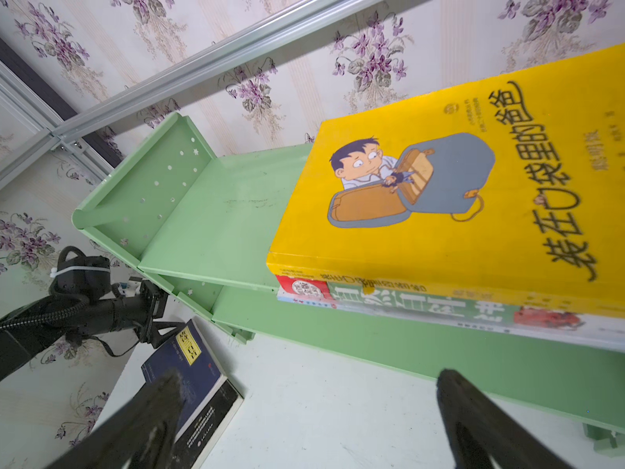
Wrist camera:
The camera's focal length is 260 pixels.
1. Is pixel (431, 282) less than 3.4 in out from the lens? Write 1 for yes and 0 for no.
0
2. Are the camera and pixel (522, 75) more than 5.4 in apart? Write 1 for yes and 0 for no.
1
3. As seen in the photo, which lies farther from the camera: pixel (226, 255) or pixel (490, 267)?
Pixel (226, 255).
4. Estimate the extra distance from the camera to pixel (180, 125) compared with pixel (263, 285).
Depth difference is 5.8 in.
